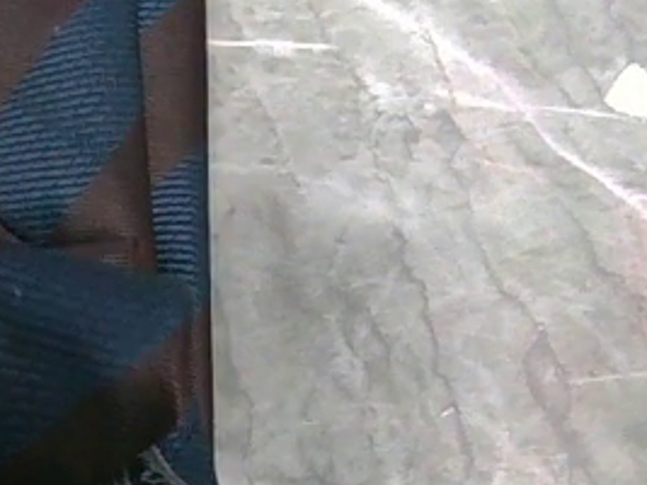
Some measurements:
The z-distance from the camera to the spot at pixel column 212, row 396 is 16cm.
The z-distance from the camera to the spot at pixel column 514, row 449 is 17cm.
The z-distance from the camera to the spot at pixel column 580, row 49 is 19cm.
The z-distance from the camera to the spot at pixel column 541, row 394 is 17cm.
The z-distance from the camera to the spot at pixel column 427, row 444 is 17cm.
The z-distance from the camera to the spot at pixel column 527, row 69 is 19cm.
